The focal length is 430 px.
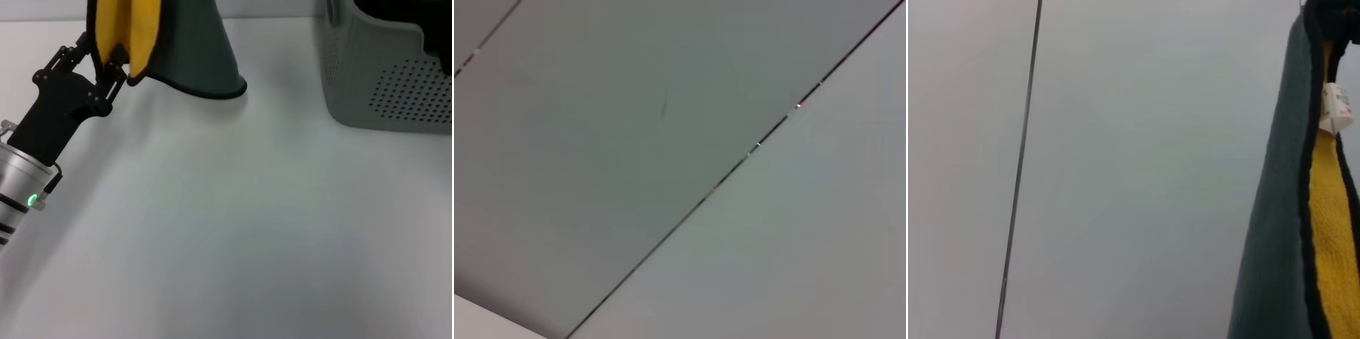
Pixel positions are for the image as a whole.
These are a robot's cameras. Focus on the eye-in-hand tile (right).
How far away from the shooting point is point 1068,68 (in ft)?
1.696

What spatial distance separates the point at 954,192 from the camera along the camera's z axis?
47.5cm

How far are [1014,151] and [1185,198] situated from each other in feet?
0.679

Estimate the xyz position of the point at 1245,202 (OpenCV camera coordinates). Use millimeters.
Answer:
(143, 38, 533)

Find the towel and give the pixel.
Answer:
(1275,233)

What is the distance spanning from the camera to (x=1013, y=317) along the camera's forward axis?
0.456 m

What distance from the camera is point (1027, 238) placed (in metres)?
0.476

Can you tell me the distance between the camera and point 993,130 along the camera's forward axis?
19.48 inches

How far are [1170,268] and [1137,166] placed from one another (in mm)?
124

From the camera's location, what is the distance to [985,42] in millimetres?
512

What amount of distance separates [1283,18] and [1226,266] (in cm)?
37.1

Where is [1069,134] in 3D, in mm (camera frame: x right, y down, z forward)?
(-70, -43, 502)

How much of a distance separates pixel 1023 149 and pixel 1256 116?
297 mm

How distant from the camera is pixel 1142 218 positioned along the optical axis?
0.499m

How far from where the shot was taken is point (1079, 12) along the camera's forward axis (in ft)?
1.738
